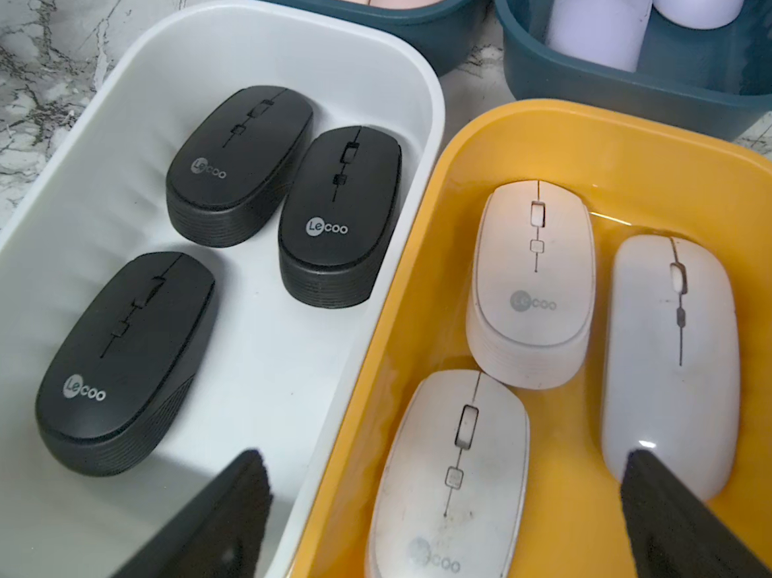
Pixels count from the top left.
**In this wrist-camera shot, is the black mouse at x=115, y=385 to the right or the left of the yellow box at x=656, y=177?**
left

**If the yellow box at x=656, y=177 were slid to the black mouse, which way would it move in the image, down or up?**
down

**is the black mouse less than 9 centimeters across
Write 1 for yes and 0 for no.**
1

